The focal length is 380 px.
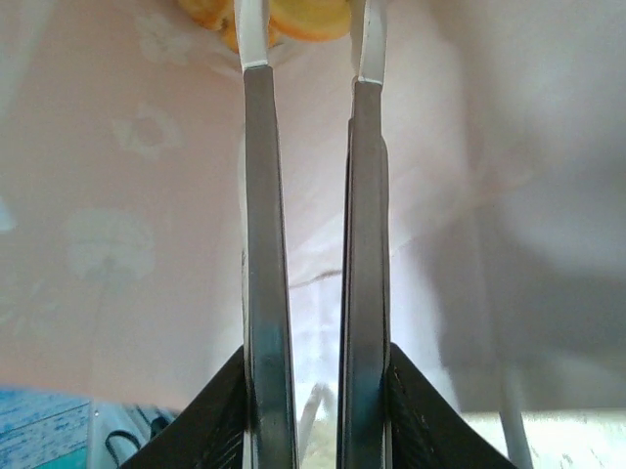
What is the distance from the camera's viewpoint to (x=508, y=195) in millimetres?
172

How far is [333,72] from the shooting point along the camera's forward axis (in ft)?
0.770

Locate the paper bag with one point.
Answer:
(127, 194)

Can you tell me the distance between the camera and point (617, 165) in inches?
5.69

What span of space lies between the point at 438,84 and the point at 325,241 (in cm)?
11.3

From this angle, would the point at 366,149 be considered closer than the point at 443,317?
Yes

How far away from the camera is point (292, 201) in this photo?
26.2 centimetres

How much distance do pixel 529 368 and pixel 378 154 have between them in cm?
13.5

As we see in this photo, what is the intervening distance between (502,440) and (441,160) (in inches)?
5.37

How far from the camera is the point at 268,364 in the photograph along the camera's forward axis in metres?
0.078

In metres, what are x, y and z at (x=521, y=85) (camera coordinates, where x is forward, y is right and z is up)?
(0.166, 0.091, 0.064)

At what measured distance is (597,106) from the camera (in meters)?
0.148

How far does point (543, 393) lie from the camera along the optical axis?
0.165 meters

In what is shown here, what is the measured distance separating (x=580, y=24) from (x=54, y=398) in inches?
28.04

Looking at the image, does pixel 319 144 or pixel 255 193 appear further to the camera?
pixel 319 144

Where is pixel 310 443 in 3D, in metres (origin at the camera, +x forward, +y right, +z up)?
(0.264, -0.002, -0.146)

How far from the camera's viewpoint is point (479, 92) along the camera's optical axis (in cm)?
17.8

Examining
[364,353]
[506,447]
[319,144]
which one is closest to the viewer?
[364,353]
